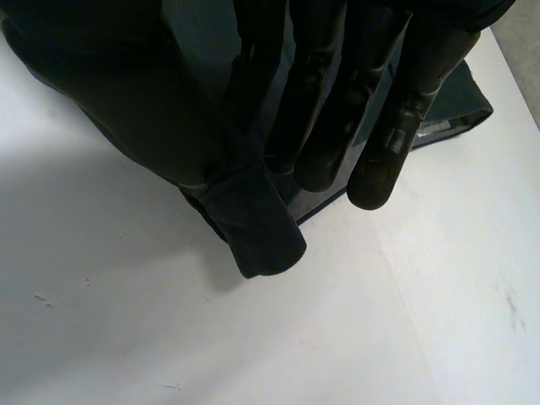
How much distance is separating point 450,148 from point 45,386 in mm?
384

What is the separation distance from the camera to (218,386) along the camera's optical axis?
152 mm

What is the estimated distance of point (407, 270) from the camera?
9.92 inches

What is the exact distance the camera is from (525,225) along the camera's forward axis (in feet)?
1.34

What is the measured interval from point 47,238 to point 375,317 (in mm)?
192

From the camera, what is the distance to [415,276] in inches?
10.05

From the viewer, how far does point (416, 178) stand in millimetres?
297

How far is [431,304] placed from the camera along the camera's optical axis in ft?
0.84

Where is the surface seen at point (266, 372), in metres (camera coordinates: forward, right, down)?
(0.167, 0.000, 0.087)

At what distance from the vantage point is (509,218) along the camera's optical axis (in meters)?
0.39

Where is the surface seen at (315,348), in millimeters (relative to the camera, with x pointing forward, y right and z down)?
(187, 27, 84)

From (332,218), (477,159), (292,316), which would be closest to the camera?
(292,316)

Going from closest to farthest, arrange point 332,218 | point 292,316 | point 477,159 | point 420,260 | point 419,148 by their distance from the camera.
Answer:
1. point 292,316
2. point 332,218
3. point 420,260
4. point 419,148
5. point 477,159

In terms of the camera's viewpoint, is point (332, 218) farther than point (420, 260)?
No

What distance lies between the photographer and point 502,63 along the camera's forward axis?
0.58 m

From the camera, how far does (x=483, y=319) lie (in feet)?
0.95

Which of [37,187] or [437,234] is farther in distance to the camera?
[437,234]

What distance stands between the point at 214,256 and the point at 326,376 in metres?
0.09

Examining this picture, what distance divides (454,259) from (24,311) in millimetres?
308

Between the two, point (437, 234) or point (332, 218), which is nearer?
point (332, 218)

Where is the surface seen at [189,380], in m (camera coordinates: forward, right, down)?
(0.146, -0.034, 0.080)

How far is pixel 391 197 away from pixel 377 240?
4.6cm

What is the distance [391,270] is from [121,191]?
190 millimetres
